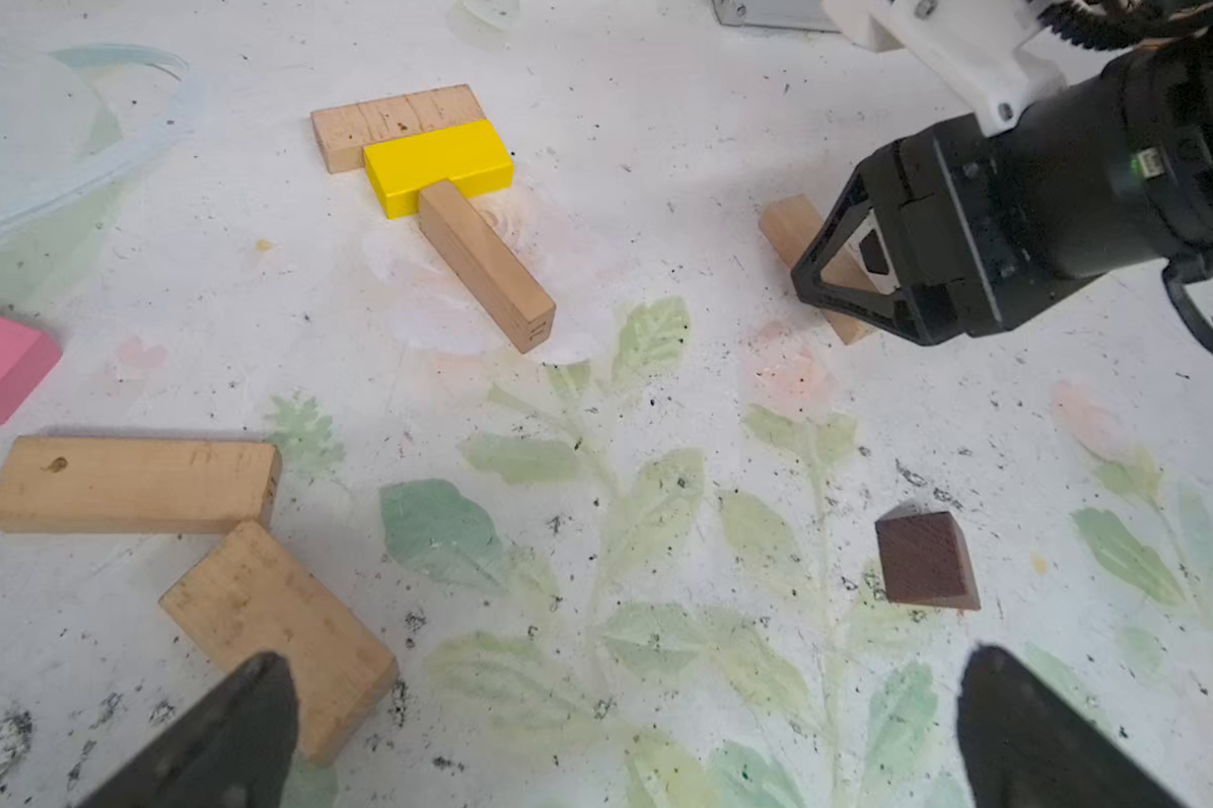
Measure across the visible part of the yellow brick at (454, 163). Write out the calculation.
True span: about 6.2 cm
Edge pixels: (372, 184), (507, 151)
Span in pixels = sqrt((507 - 372)^2 + (184 - 151)^2) = 139 px
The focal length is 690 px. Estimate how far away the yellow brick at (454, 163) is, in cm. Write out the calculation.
Distance = focal length * true span / span in pixels = 690 * 6.2 / 139 = 30.8 cm
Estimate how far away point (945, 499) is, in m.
0.294
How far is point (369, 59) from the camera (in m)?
0.357
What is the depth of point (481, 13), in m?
0.396
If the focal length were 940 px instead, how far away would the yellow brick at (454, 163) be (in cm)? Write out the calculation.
Distance = focal length * true span / span in pixels = 940 * 6.2 / 139 = 41.9 cm
